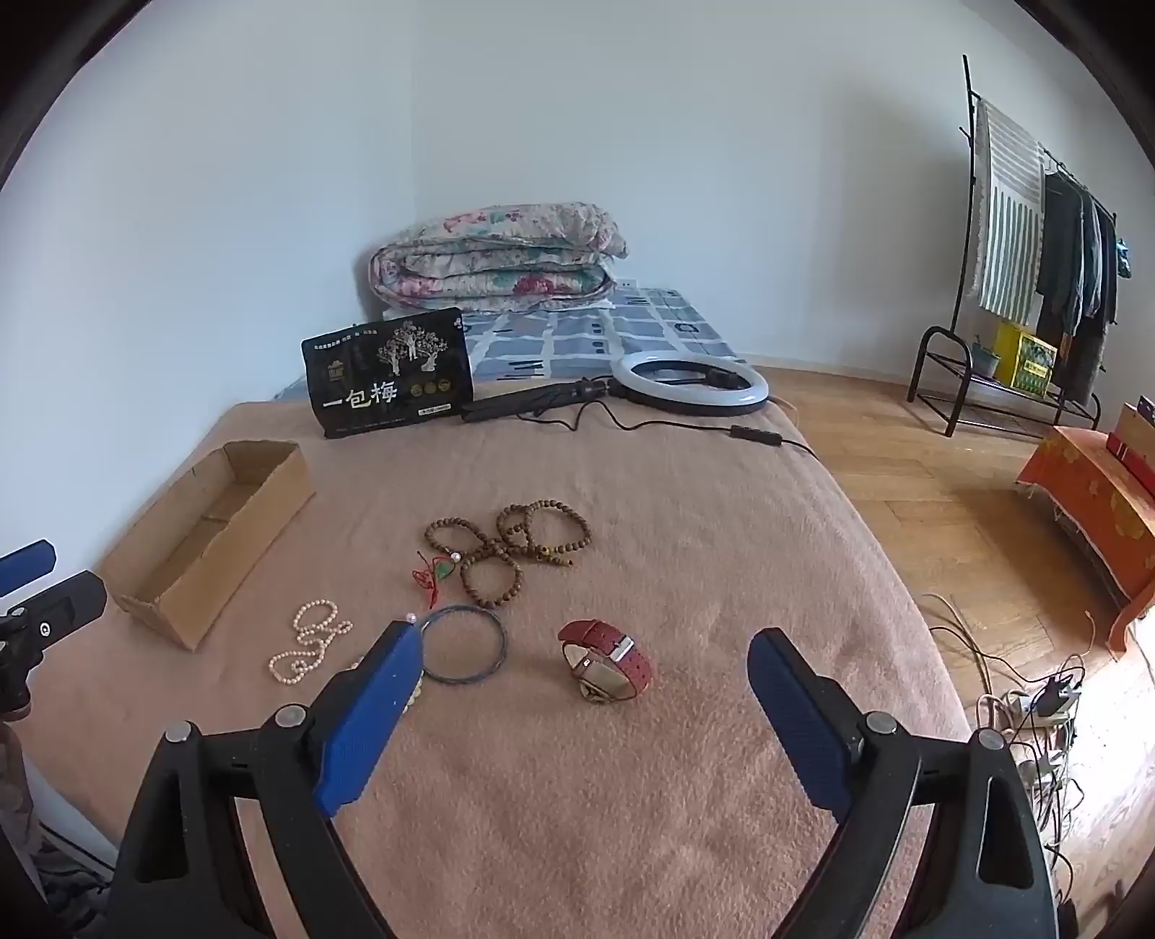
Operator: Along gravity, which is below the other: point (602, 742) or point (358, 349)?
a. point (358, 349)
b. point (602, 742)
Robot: b
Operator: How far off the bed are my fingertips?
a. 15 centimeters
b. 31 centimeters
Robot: a
